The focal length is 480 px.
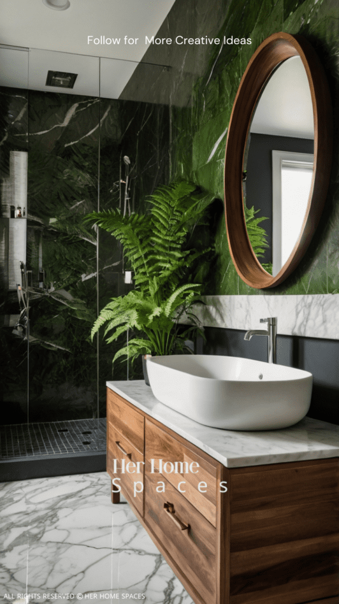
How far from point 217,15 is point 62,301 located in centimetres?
186

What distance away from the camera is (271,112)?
1.66 meters

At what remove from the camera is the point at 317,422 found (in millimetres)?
1320

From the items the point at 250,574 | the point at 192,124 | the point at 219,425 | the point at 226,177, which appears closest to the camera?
the point at 250,574

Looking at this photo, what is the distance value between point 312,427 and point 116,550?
999 mm

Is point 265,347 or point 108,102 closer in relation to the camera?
point 265,347

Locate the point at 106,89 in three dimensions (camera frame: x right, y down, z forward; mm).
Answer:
(-405, -1365, 3055)

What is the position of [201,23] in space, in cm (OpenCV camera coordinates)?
(16, -137, 234)

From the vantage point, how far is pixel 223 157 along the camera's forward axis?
2.06 meters

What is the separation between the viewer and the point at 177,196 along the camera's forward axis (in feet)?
7.13

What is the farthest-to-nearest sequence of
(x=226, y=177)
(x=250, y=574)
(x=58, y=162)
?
1. (x=58, y=162)
2. (x=226, y=177)
3. (x=250, y=574)

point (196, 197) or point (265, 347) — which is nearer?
point (265, 347)

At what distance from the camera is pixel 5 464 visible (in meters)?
2.47

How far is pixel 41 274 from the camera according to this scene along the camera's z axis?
3.08 metres

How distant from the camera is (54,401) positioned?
3.11 meters

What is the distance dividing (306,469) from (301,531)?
0.13 meters

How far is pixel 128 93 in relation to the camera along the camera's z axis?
3080 mm

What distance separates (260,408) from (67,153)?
2.44 metres

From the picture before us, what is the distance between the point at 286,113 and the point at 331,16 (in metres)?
0.30

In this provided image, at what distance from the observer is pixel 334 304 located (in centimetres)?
131

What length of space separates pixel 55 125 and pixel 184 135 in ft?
3.15

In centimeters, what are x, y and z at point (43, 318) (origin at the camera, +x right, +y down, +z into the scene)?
(-83, 11, 312)

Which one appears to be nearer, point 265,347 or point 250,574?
point 250,574
